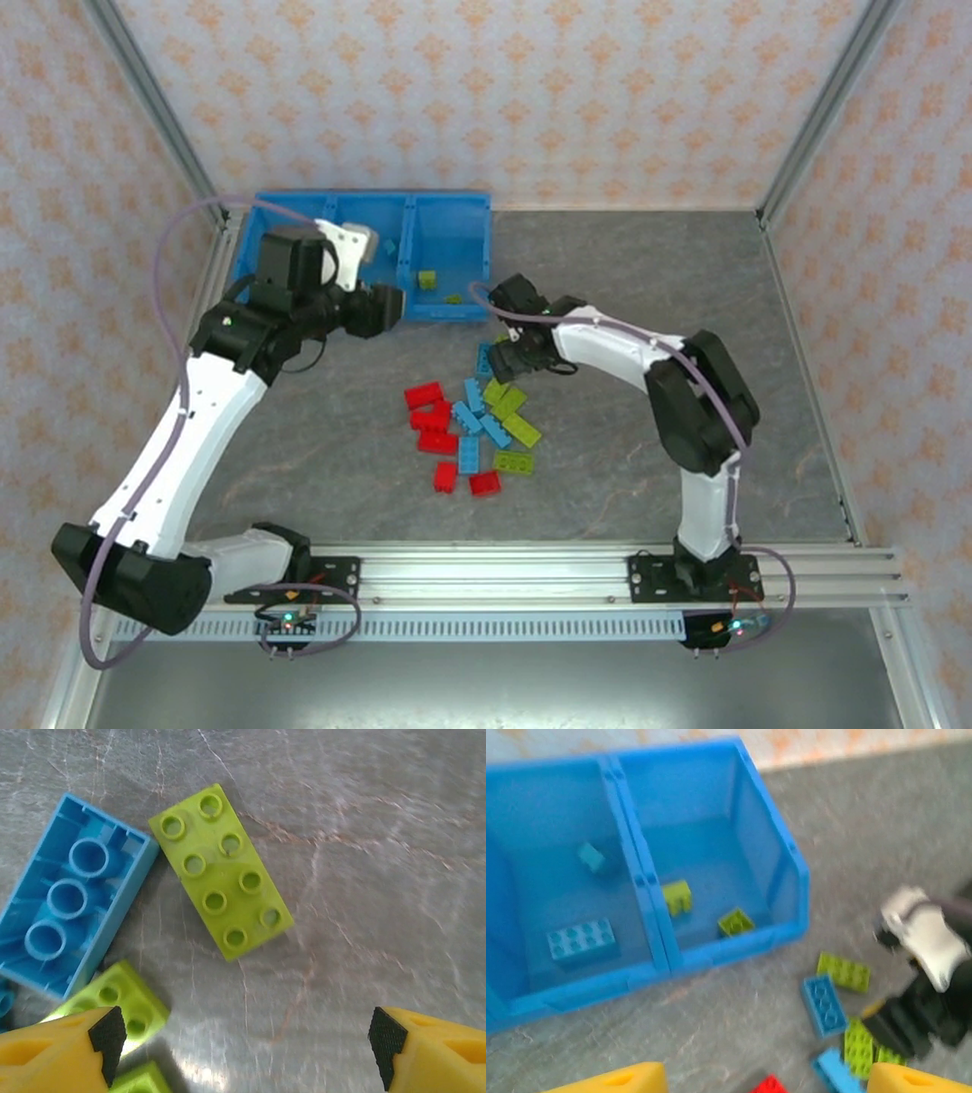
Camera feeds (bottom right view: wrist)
sideways offset the light blue brick at (583, 940) vs gripper
Round it. 20 cm to the left.
How far ahead, along the approach direction, is the light blue brick at (583, 940) from the gripper fingers? Round it. 27 cm.
